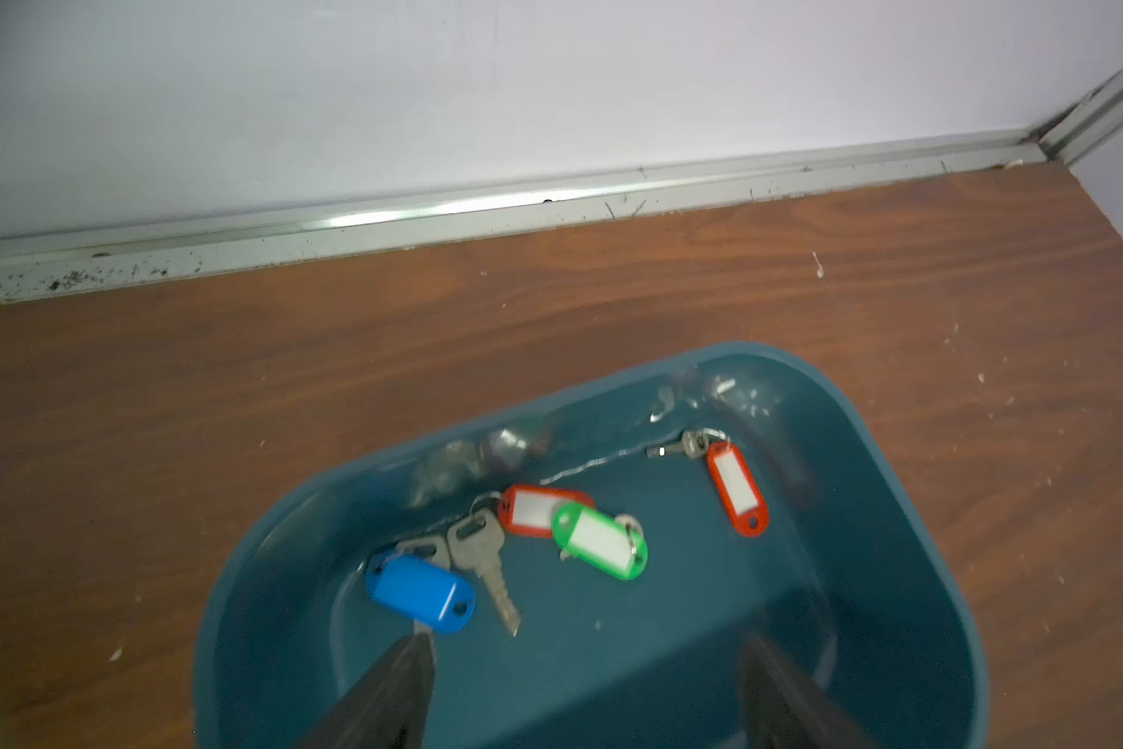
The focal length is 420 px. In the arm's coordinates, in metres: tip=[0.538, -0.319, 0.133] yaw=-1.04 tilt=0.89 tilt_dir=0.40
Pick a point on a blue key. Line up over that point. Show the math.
Blue key: pixel (423, 591)
Where the gripper would land: (538, 621)
Offset right in the image: about -0.050 m
Offset up in the image: about 0.012 m
Image right, in the arm's axes = (cos(yaw), sin(yaw)) = (cos(-1.04), sin(-1.04)) = (0.506, -0.862)
Image up, in the arm's axes = (-sin(yaw), cos(yaw)) = (0.862, 0.506)
Move = offset right * image right + offset up * image up = -0.050 * (0.506, -0.862) + 0.012 * (0.862, 0.506) = (-0.015, 0.049) m
Target = tip + move = (0.538, -0.319) + (-0.015, 0.049) = (0.523, -0.270) m
Distance to move = sqrt((-0.015)^2 + 0.049^2) = 0.051 m
Already lined up (within 0.02 m)? 0.051 >= 0.02, so no
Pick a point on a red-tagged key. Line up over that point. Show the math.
Red-tagged key: pixel (527, 508)
Where the gripper would land: (538, 621)
Offset right in the image: about -0.007 m
Offset up in the image: about 0.046 m
Image right, in the arm's axes = (cos(yaw), sin(yaw)) = (cos(-1.04), sin(-1.04)) = (0.506, -0.862)
Image up, in the arm's axes = (-sin(yaw), cos(yaw)) = (0.862, 0.506)
Move = offset right * image right + offset up * image up = -0.007 * (0.506, -0.862) + 0.046 * (0.862, 0.506) = (0.036, 0.029) m
Target = tip + move = (0.538, -0.319) + (0.036, 0.029) = (0.574, -0.290) m
Distance to move = sqrt(0.036^2 + 0.029^2) = 0.046 m
Already lined up (within 0.02 m)? 0.046 >= 0.02, so no
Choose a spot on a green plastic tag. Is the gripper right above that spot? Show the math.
Green plastic tag: pixel (610, 544)
Where the gripper would land: (538, 621)
Offset right in the image: about 0.032 m
Offset up in the image: about 0.031 m
Image right, in the arm's axes = (cos(yaw), sin(yaw)) = (cos(-1.04), sin(-1.04)) = (0.506, -0.862)
Image up, in the arm's axes = (-sin(yaw), cos(yaw)) = (0.862, 0.506)
Move = offset right * image right + offset up * image up = 0.032 * (0.506, -0.862) + 0.031 * (0.862, 0.506) = (0.043, -0.012) m
Target = tip + move = (0.538, -0.319) + (0.043, -0.012) = (0.581, -0.331) m
Distance to move = sqrt(0.043^2 + (-0.012)^2) = 0.045 m
Lined up (within 0.02 m)? 0.045 >= 0.02, so no
